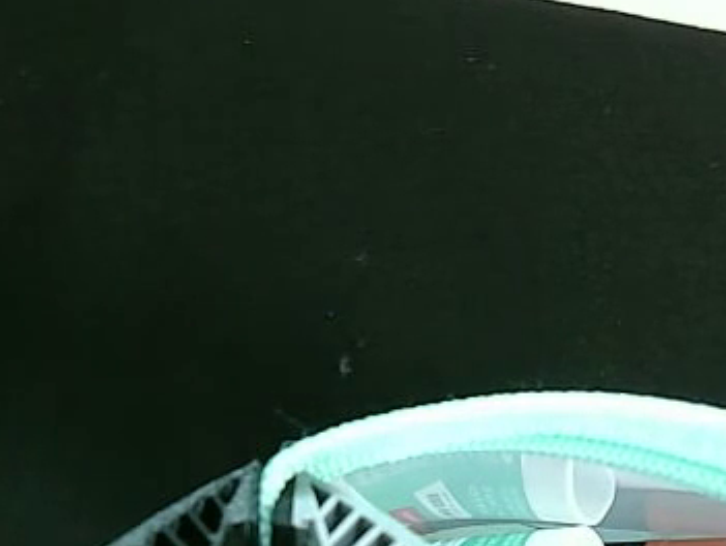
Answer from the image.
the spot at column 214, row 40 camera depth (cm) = 28
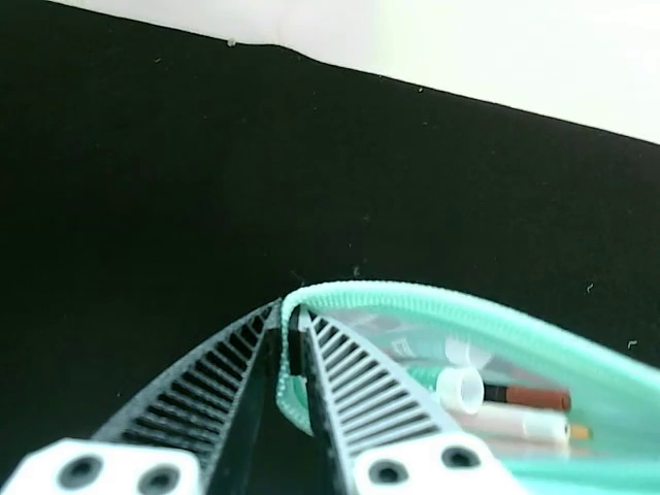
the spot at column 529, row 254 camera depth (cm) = 26
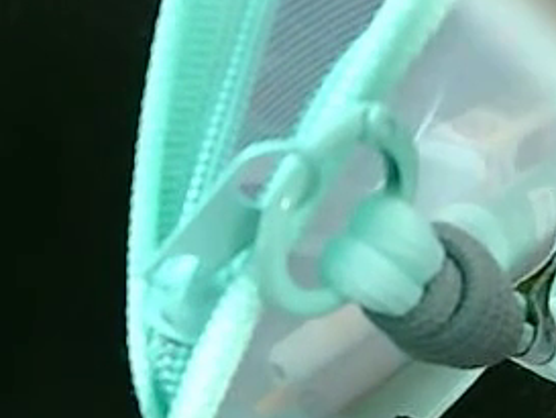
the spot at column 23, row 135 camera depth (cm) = 33
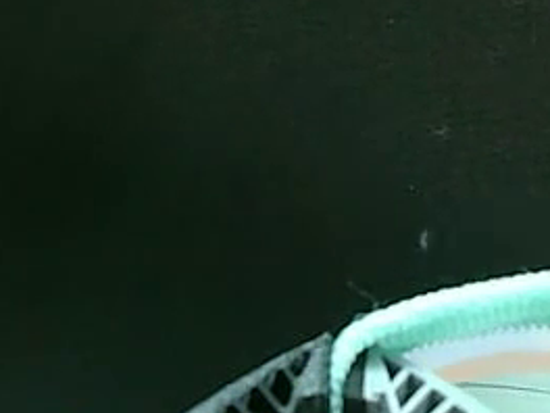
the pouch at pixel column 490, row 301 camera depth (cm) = 14
